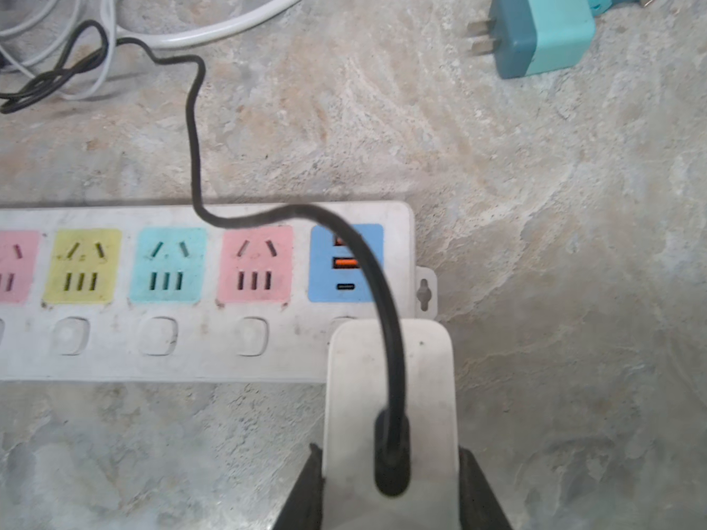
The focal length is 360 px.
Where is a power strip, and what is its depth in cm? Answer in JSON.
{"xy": [108, 293], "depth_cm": 16.5}
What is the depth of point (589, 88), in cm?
20.5
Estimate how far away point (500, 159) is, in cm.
19.9
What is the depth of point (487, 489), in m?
0.077
